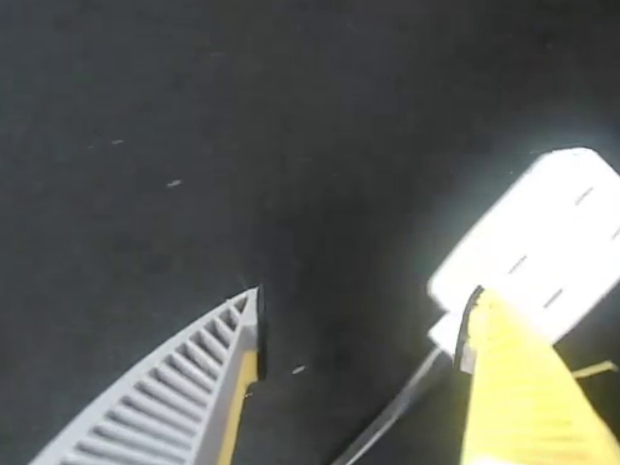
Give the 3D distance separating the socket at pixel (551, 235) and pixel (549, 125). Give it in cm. 3.7
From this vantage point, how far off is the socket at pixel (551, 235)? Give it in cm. 13.3
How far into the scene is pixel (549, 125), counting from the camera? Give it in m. 0.153
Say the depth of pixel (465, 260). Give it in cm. 13.5
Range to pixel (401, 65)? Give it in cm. 15.3
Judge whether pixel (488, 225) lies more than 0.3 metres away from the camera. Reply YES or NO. NO
